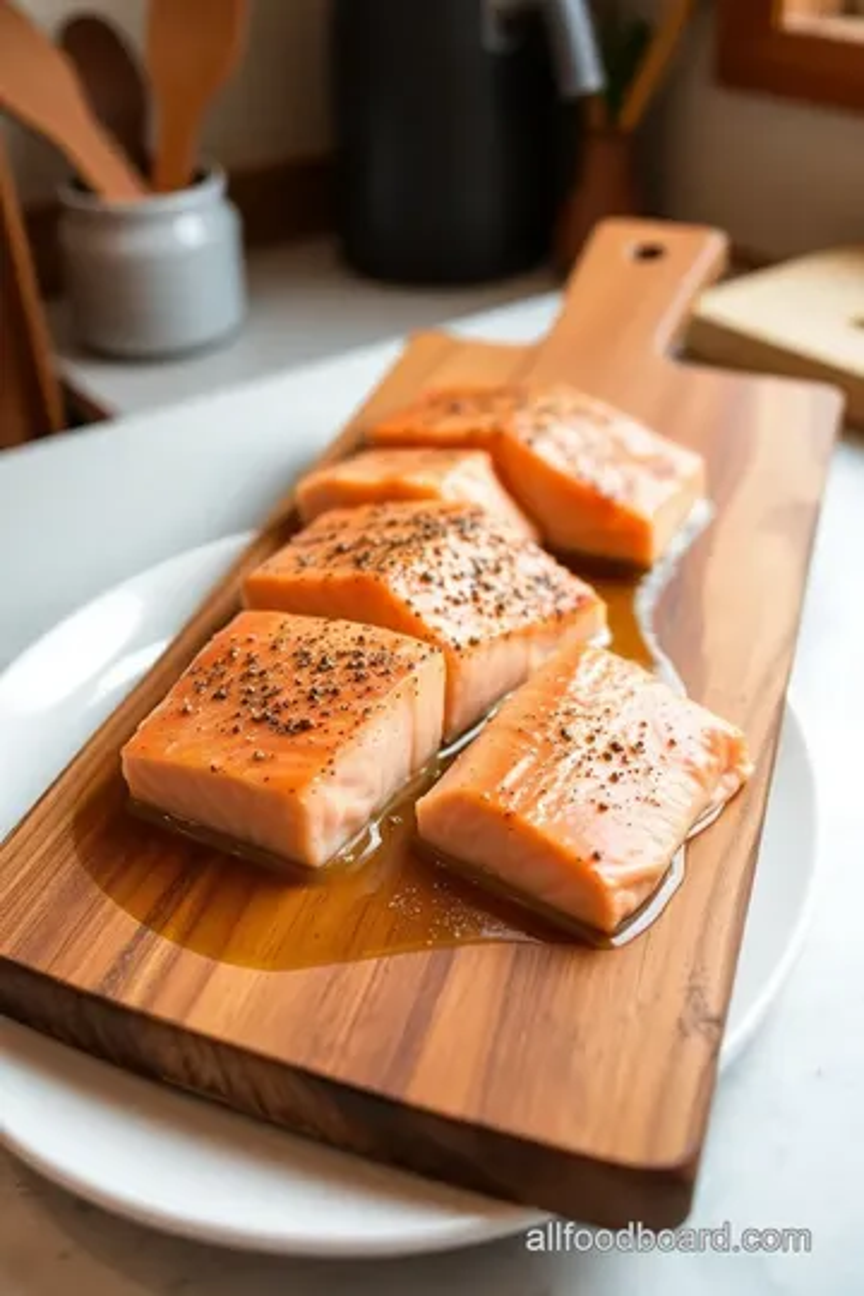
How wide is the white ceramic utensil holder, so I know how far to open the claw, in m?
0.11 metres
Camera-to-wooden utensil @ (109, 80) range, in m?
1.34 metres
